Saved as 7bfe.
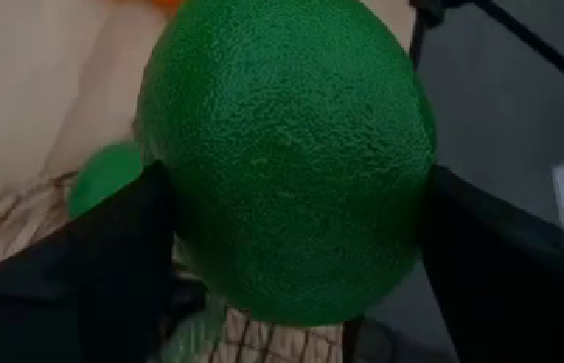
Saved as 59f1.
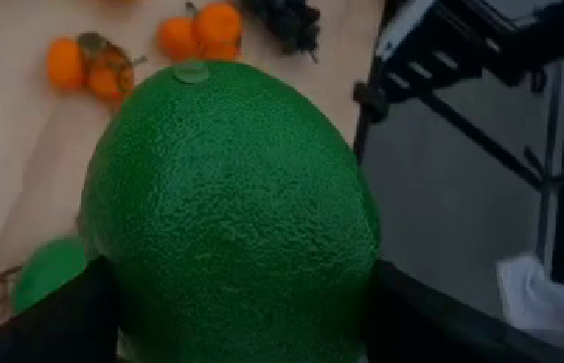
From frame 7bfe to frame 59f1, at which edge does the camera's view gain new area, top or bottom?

top

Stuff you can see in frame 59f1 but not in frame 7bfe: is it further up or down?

up

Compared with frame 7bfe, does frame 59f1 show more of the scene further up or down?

up

